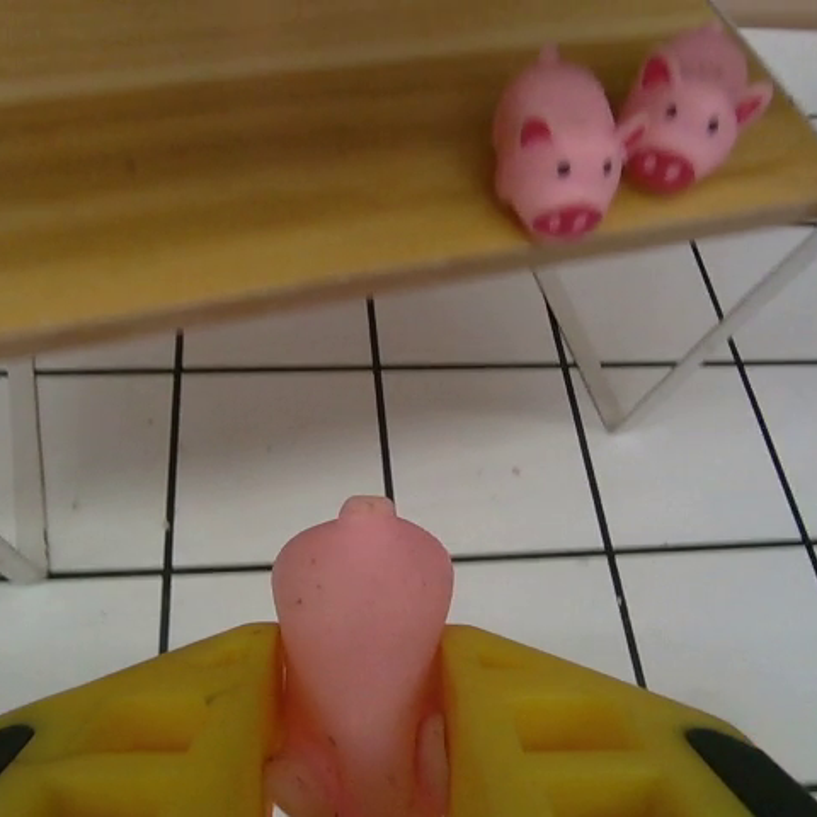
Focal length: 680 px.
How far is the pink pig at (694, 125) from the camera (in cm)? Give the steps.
Physical size ~ 3.3 cm
Edges: (644, 65), (724, 160)
Size in the image = sqrt((724 - 644)**2 + (160 - 65)**2) = 124 px
Depth = focal length * physical size / size in the image = 680 * 3.3 / 124 = 18.1 cm
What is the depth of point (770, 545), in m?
0.32
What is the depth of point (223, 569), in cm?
29.2
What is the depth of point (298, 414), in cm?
32.9
